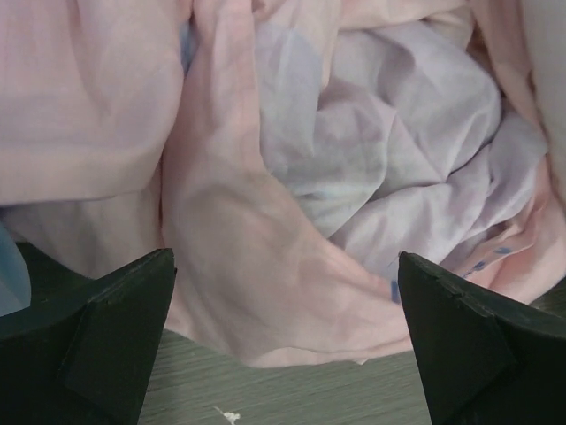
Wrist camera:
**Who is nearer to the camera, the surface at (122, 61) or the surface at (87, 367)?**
The surface at (87, 367)

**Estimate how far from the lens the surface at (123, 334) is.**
Roughly 0.105 m

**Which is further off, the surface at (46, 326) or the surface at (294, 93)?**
The surface at (294, 93)

